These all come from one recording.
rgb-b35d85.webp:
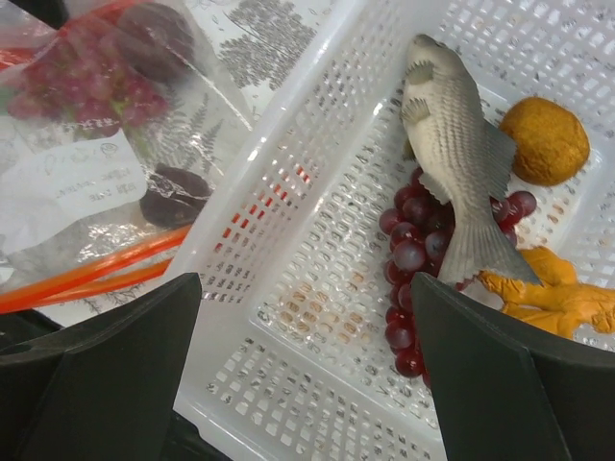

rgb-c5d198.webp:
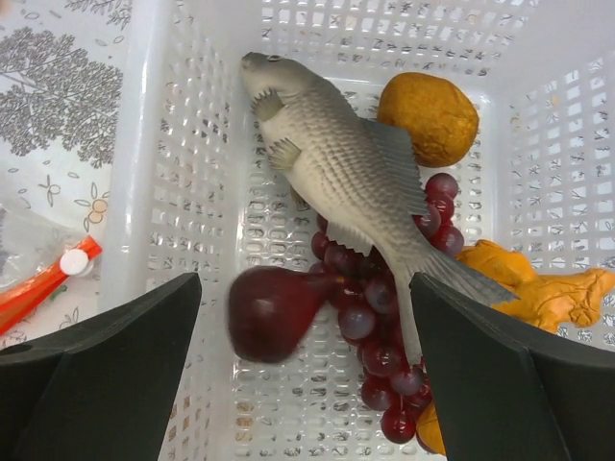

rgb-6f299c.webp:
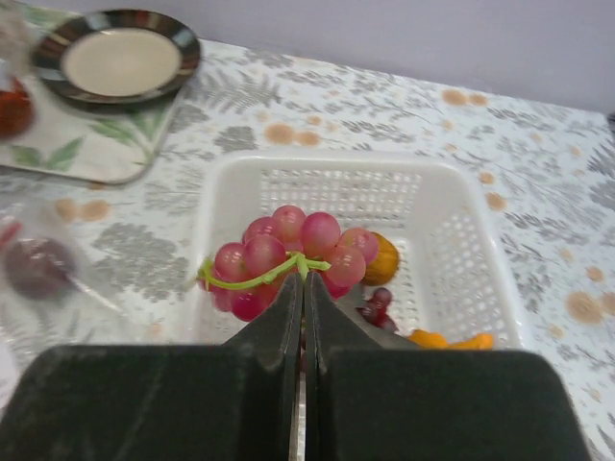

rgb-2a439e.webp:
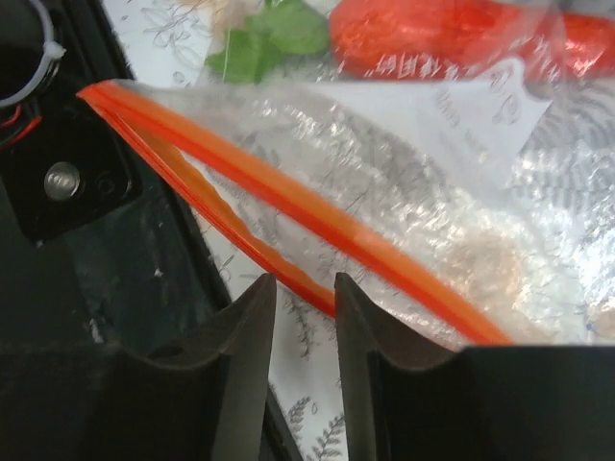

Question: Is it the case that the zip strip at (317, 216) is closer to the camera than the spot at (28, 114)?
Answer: Yes

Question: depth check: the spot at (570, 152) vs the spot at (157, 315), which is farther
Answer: In terms of distance to the camera, between the spot at (570, 152) and the spot at (157, 315) the larger belongs to the spot at (157, 315).

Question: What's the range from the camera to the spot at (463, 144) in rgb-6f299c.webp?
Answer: The spot at (463, 144) in rgb-6f299c.webp is at a depth of 541 mm.

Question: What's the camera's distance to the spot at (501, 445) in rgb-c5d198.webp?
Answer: From where the picture was taken, the spot at (501, 445) in rgb-c5d198.webp is about 80 mm away.

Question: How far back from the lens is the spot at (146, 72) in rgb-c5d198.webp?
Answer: The photo places the spot at (146, 72) in rgb-c5d198.webp at a depth of 158 mm.

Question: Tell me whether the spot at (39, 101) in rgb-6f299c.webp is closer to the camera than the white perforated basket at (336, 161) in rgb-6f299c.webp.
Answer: No

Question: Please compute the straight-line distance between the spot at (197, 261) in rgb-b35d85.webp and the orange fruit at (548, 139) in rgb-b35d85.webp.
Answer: From the spot at (197, 261) in rgb-b35d85.webp to the orange fruit at (548, 139) in rgb-b35d85.webp it is 252 mm.

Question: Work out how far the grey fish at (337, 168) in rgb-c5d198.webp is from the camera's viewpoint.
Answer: The depth of the grey fish at (337, 168) in rgb-c5d198.webp is 202 mm.

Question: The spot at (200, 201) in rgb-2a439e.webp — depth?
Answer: The spot at (200, 201) in rgb-2a439e.webp appears at a camera distance of 182 mm.

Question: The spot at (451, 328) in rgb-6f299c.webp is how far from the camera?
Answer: The depth of the spot at (451, 328) in rgb-6f299c.webp is 366 mm.

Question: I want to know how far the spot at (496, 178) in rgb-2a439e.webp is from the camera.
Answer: The z-distance from the camera to the spot at (496, 178) in rgb-2a439e.webp is 174 mm.

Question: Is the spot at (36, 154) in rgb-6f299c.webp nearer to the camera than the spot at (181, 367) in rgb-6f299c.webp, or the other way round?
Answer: Out of the spot at (181, 367) in rgb-6f299c.webp and the spot at (36, 154) in rgb-6f299c.webp, closest to the camera is the spot at (181, 367) in rgb-6f299c.webp.

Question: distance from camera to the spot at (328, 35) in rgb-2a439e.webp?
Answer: The distance between the lens and the spot at (328, 35) in rgb-2a439e.webp is 188 mm.

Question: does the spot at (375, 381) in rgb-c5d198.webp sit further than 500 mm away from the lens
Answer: No

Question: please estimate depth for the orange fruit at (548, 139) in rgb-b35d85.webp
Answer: The distance from the camera to the orange fruit at (548, 139) in rgb-b35d85.webp is 264 mm.

